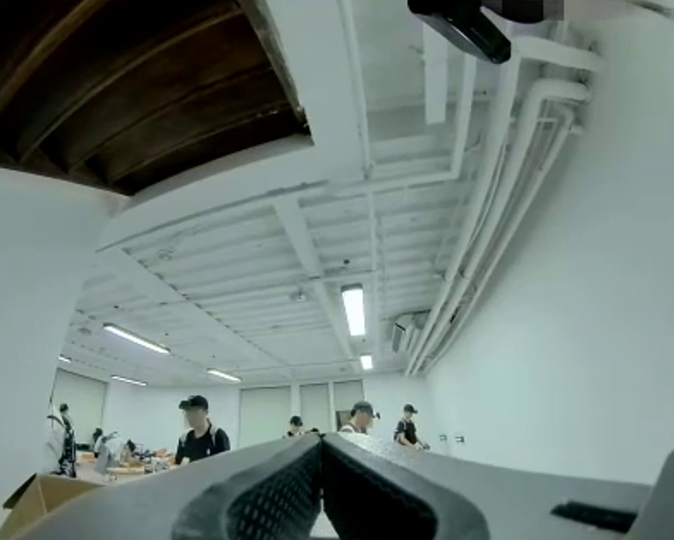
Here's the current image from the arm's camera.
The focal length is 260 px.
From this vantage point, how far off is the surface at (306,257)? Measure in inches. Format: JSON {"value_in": 82.3}
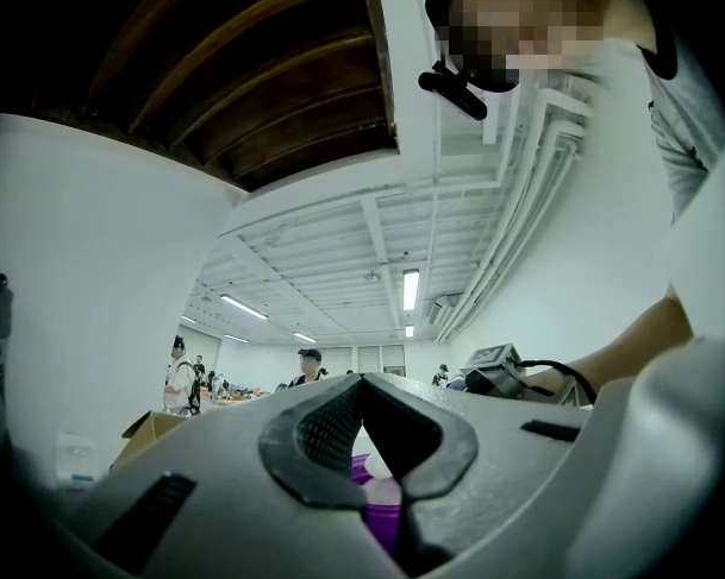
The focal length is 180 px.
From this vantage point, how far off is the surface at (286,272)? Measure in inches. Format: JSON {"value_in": 104.4}
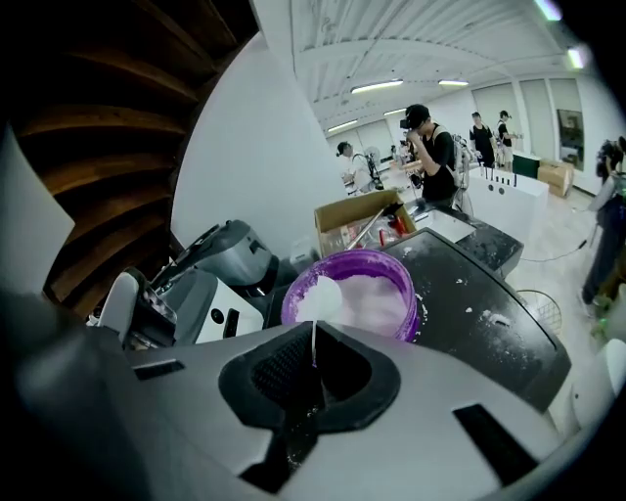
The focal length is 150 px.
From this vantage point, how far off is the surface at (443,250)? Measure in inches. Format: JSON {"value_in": 12.9}
